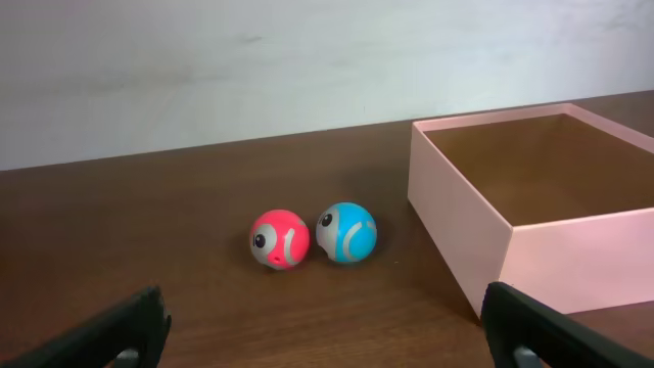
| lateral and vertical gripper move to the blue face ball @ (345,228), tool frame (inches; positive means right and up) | (0.6, -3.8) |
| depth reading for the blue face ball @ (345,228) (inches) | 11.9 |
